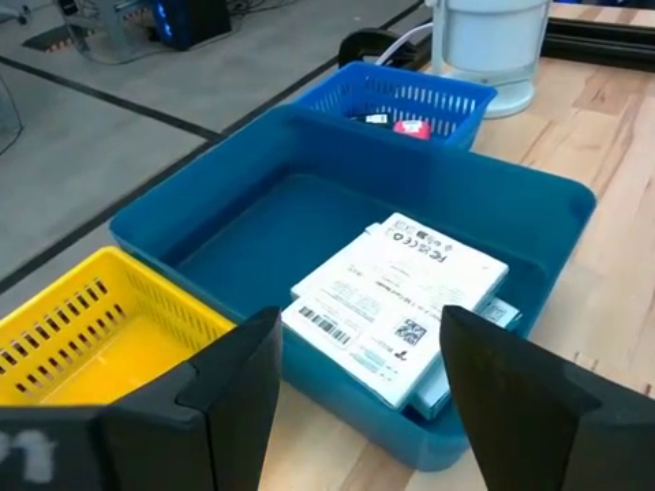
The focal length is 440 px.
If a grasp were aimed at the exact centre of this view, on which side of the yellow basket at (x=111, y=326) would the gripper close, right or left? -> Right
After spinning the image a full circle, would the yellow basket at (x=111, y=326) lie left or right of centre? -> Left
